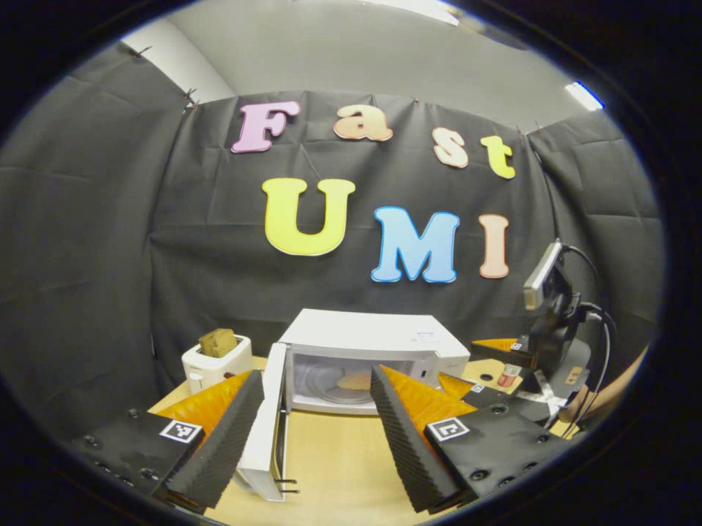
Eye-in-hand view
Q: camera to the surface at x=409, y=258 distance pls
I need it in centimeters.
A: 88.9 centimeters
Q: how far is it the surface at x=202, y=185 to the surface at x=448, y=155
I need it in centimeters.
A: 108.6 centimeters
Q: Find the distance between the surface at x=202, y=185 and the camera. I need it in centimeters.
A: 76.4 centimeters
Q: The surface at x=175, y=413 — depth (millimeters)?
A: 61 millimeters
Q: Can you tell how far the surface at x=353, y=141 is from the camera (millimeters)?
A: 862 millimeters
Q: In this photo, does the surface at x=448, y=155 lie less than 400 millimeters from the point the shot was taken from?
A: No
